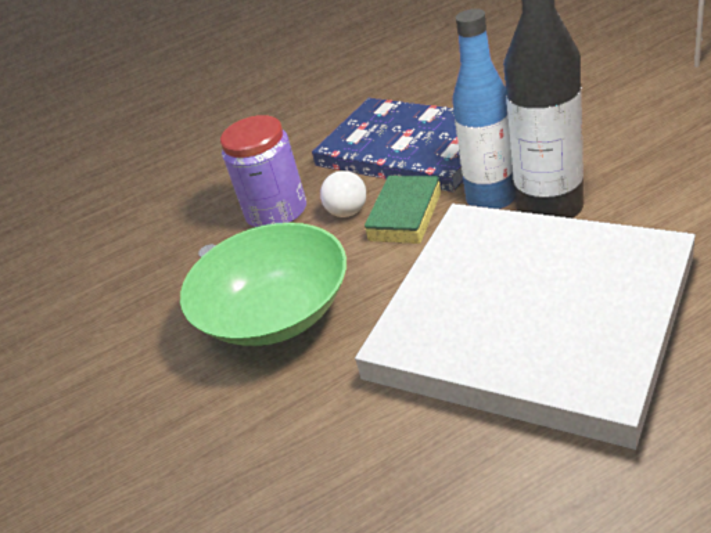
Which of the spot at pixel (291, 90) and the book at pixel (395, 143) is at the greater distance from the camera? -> The spot at pixel (291, 90)
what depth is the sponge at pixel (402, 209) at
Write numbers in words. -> Ninety-four centimetres
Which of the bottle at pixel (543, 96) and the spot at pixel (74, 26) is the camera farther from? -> The spot at pixel (74, 26)
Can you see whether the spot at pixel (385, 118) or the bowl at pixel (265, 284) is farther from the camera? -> The spot at pixel (385, 118)
